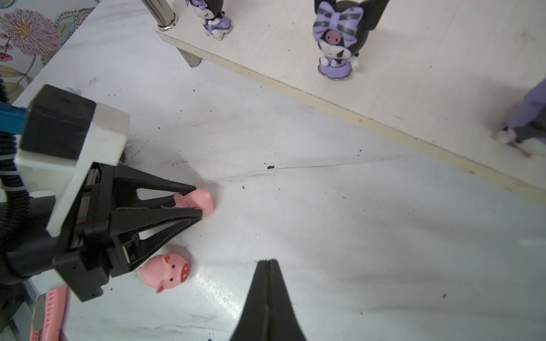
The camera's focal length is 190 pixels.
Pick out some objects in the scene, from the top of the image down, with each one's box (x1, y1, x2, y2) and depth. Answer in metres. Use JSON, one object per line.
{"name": "purple black figurine", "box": [313, 0, 389, 80], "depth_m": 0.125}
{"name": "white wooden shelf", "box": [158, 0, 546, 203], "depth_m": 0.153}
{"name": "pink utility knife", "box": [30, 286, 67, 341], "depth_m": 0.223}

